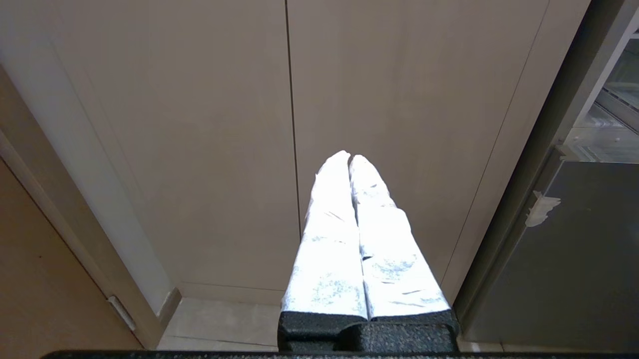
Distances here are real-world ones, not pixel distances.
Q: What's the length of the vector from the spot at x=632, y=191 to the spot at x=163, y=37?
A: approximately 98.2 centimeters
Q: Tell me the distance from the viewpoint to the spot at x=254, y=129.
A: approximately 75.7 centimeters
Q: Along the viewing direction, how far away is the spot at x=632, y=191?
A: approximately 64.6 centimeters
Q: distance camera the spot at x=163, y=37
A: approximately 63.0 centimeters
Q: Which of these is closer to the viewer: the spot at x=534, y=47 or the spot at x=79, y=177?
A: the spot at x=534, y=47
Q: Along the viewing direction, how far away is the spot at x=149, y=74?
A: approximately 68.6 centimeters
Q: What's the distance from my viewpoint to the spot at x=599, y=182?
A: approximately 64.1 centimeters
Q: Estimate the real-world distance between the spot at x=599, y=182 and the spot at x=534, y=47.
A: approximately 30.5 centimeters
